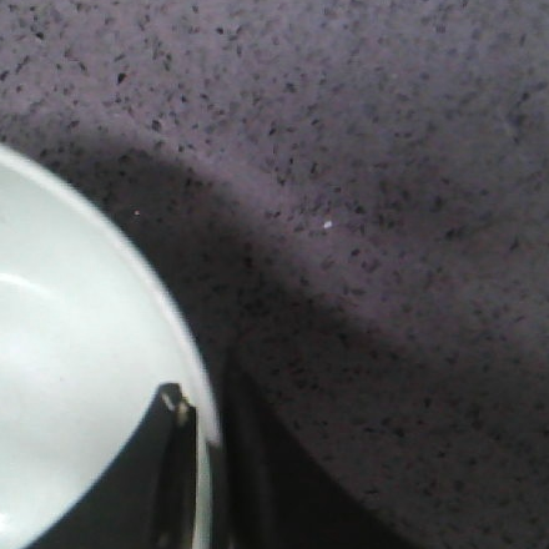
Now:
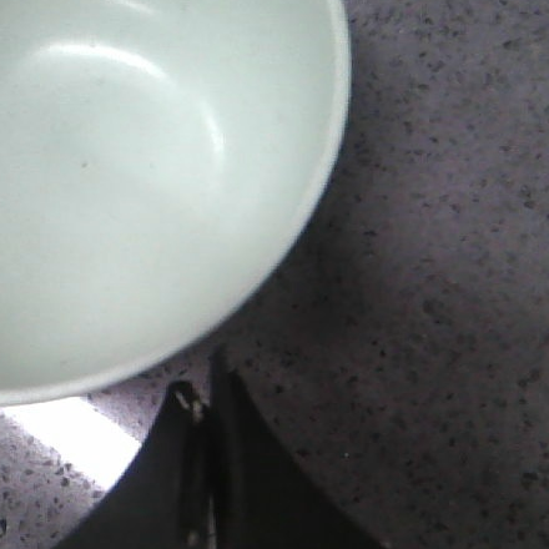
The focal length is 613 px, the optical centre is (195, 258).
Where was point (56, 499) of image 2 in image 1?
out of view
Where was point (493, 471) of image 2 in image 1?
out of view
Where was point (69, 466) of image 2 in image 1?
out of view
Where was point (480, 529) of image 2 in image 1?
out of view
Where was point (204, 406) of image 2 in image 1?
on the gripper
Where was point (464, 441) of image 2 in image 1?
out of view
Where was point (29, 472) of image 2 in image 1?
out of view
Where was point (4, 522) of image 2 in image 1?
out of view
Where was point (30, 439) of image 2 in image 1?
out of view
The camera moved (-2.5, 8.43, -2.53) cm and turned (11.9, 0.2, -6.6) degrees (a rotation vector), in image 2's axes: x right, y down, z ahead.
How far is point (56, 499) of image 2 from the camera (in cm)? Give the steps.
In image 1: out of view, so can't triangulate
Depth by eye ≈ 16.1 cm
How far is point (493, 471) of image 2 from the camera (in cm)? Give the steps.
In image 1: out of view, so can't triangulate
Depth by eye ≈ 15.3 cm
